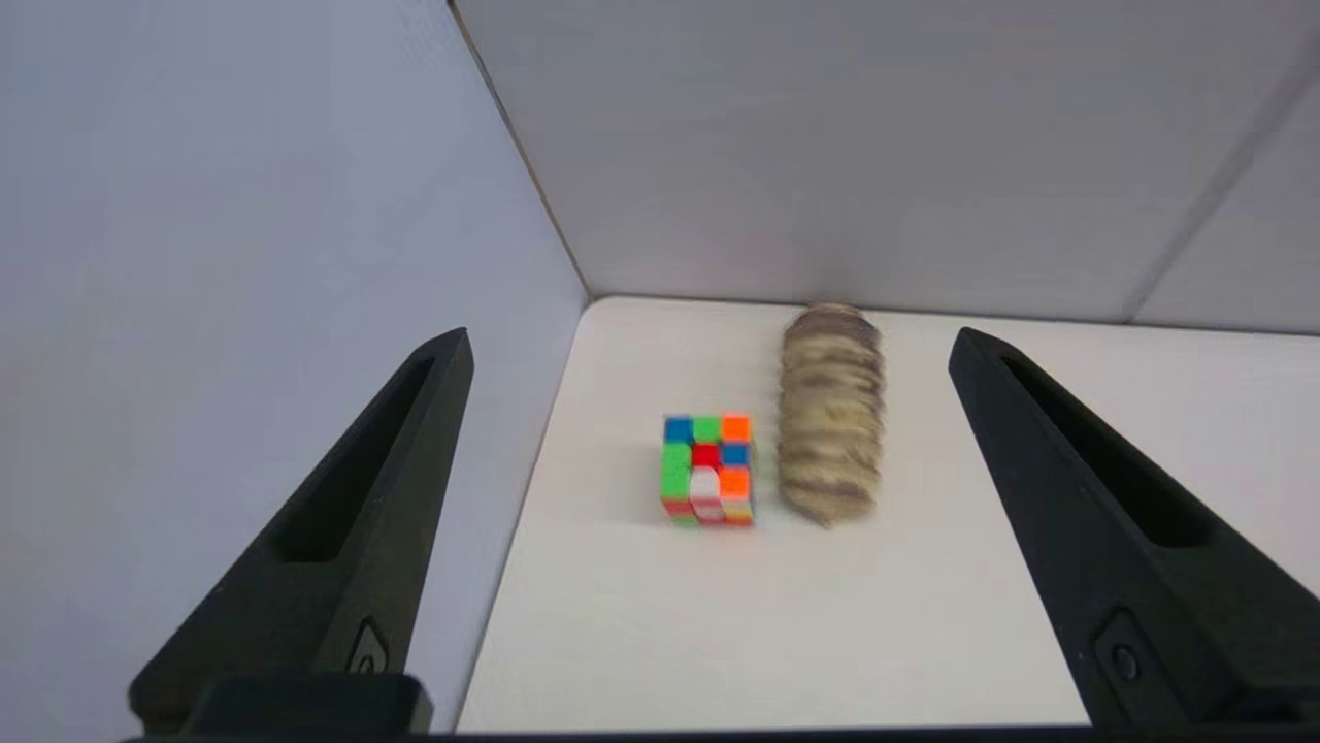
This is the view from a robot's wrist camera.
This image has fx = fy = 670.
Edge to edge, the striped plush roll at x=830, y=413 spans 7 centimetres.
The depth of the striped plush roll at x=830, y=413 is 43 centimetres.
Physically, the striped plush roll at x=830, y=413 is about 16 centimetres in length.
